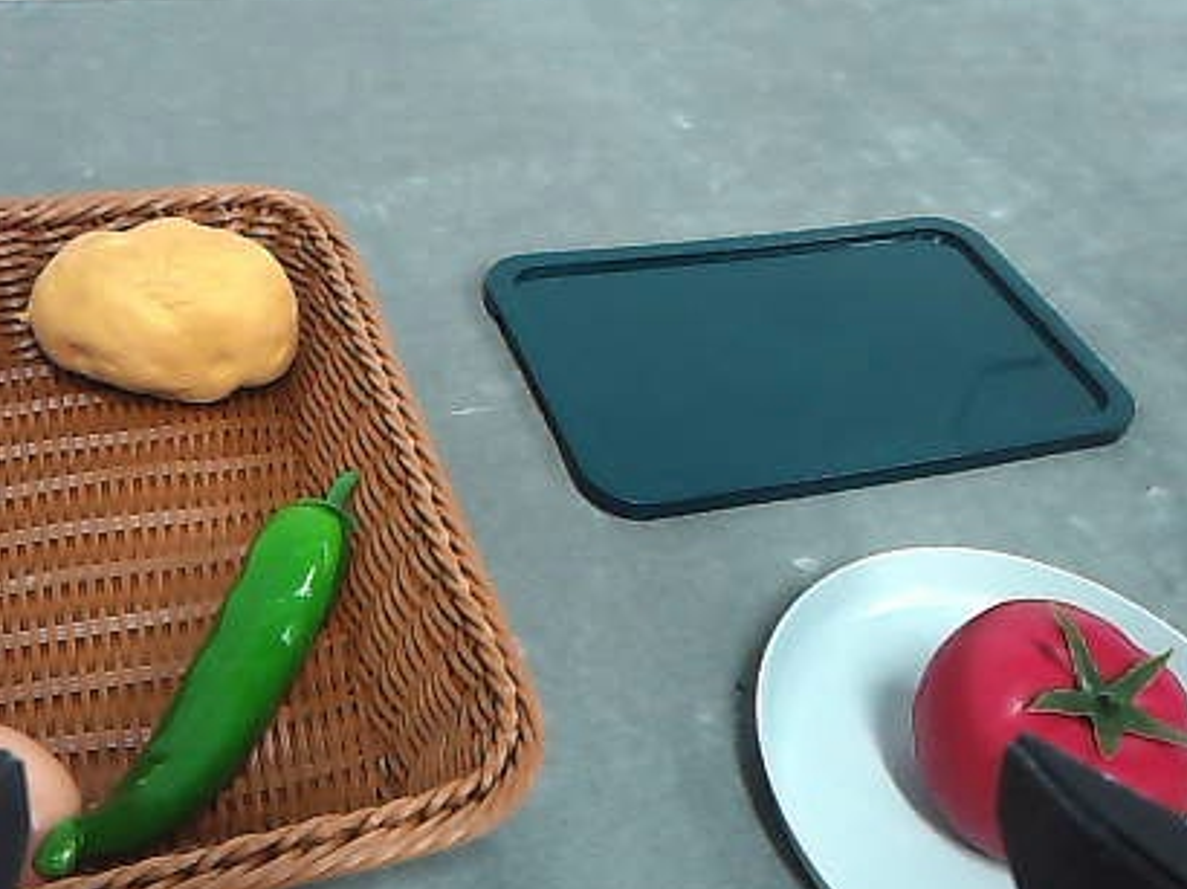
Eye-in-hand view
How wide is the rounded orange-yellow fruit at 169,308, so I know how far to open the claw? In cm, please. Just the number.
6.4

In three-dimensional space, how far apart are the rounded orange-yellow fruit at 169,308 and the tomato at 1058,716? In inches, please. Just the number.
12.5

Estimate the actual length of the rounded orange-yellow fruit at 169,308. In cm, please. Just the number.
9.2

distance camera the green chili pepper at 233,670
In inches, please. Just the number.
15.3

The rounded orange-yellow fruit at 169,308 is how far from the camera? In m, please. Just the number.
0.460

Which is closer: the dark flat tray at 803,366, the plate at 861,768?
plate

